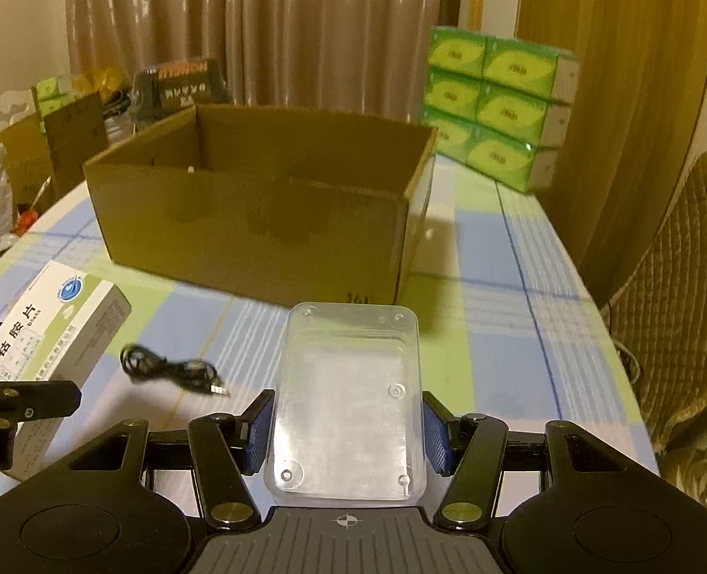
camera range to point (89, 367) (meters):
0.171
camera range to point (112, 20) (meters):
1.227
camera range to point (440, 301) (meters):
0.369
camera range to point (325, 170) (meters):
0.479
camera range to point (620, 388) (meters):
0.286
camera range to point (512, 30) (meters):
0.591
